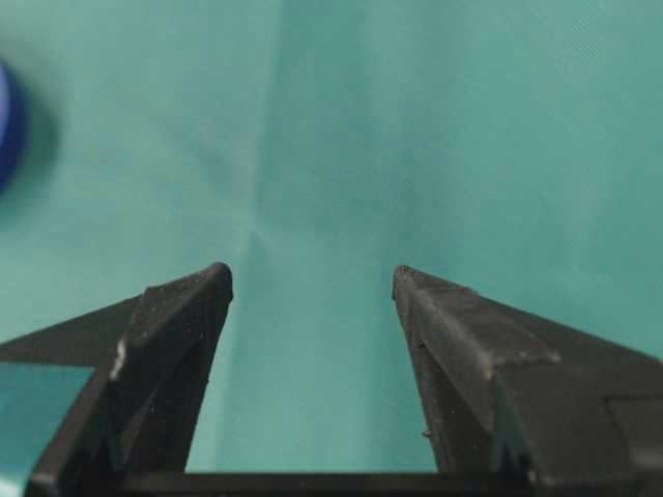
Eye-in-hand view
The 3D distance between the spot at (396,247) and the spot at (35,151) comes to 0.13 m.
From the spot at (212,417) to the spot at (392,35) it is 0.15 m.
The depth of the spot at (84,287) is 0.23 m.
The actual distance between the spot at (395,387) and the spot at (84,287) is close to 0.11 m.
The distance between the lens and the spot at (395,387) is 0.22 m.
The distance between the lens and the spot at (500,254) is 0.23 m.
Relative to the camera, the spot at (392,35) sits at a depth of 0.25 m.
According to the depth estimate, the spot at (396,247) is 0.23 m from the camera.
